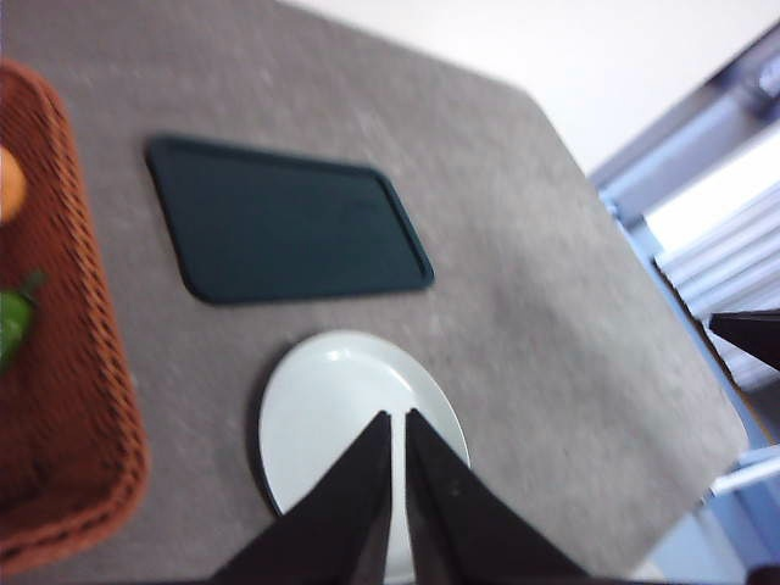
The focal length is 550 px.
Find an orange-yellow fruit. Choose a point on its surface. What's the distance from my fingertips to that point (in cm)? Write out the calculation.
Where the fingertips would meet: at (403, 426), depth ~ 12.3 cm
Orange-yellow fruit: at (12, 177), depth ~ 31.0 cm
Forward = object depth - fingertip depth = 31.0 - 12.3 = 18.7 cm
Right of the fingertips ~ -21.7 cm
Down from the fingertips ~ -9.4 cm
Total distance = sqrt(forward**2 + right**2 + down**2) = sqrt(18.7**2 + (-21.7)**2 + (-9.4)**2) = 30.1 cm
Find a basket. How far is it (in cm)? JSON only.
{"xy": [74, 456], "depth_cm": 27.4}
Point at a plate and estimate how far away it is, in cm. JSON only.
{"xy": [343, 377], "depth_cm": 44.3}
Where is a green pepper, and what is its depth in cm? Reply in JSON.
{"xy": [17, 304], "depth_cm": 28.8}
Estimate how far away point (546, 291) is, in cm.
73.8
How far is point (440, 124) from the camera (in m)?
0.815
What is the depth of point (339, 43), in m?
0.757
